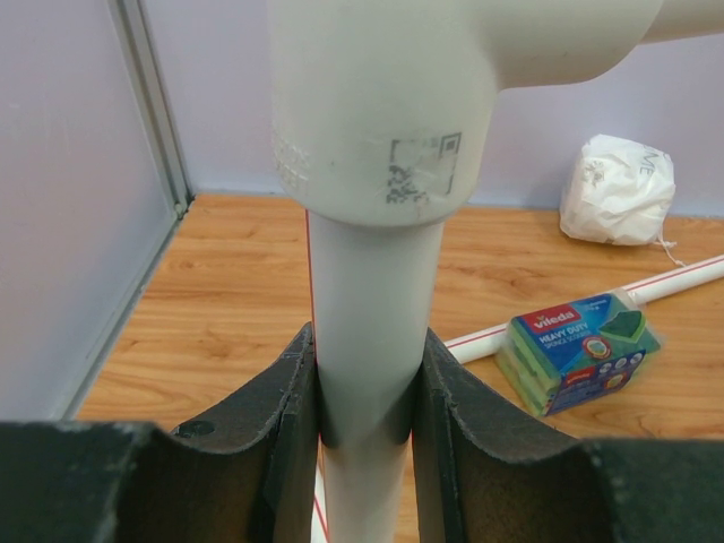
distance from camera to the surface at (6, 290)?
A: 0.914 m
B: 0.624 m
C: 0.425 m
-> C: 0.425 m
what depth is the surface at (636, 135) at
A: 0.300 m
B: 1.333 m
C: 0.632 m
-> C: 0.632 m
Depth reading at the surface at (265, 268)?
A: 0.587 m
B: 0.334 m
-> A: 0.587 m
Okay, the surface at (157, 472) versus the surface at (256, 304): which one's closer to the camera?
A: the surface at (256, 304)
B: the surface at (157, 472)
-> B: the surface at (157, 472)
